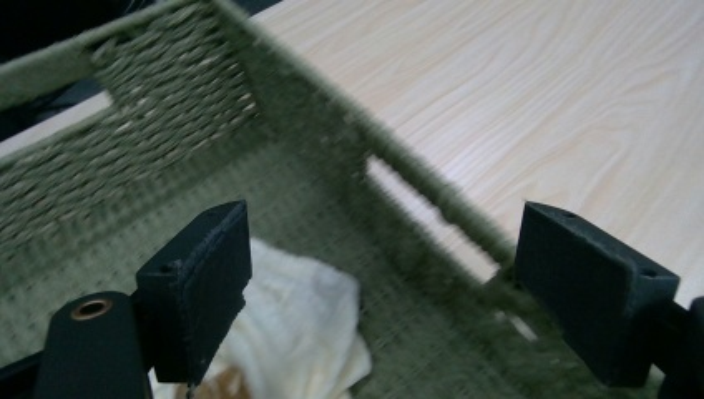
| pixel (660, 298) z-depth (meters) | 0.063 |
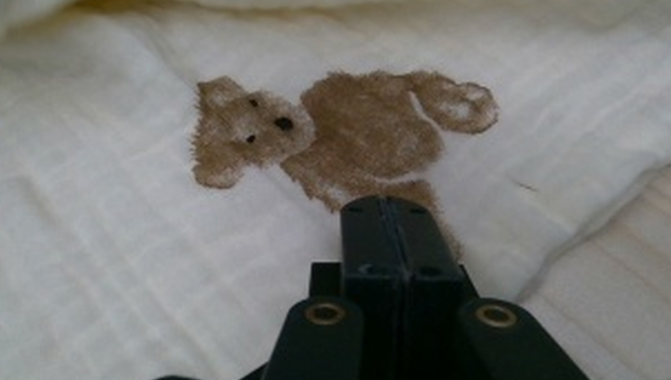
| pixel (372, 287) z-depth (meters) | 0.073 |
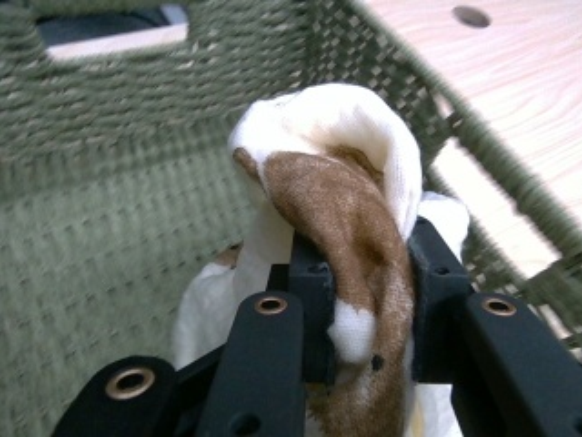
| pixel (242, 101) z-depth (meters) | 0.323 |
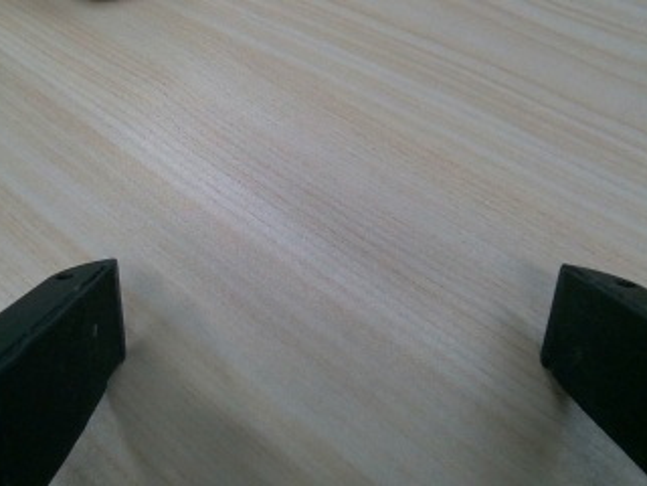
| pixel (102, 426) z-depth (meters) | 0.086 |
